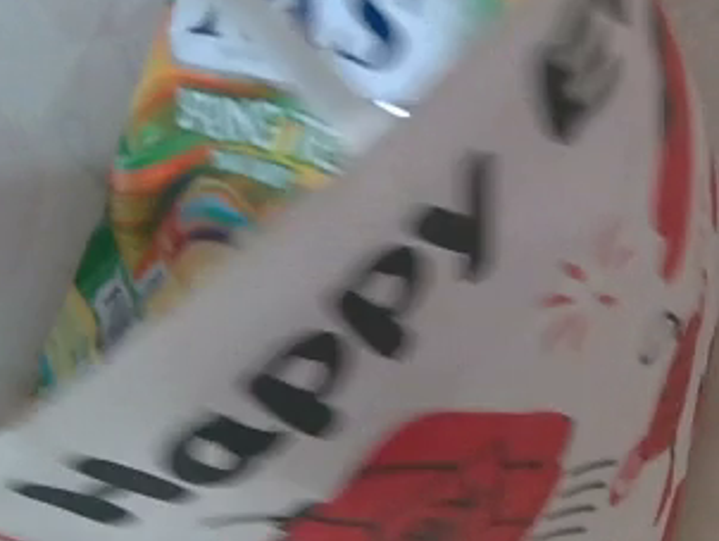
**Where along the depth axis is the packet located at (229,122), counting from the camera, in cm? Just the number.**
23.0

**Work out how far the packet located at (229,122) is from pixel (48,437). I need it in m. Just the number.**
0.138

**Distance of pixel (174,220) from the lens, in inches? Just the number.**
9.8

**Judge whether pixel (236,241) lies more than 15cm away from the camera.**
yes

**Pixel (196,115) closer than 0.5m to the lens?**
yes

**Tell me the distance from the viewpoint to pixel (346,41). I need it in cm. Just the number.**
20.0

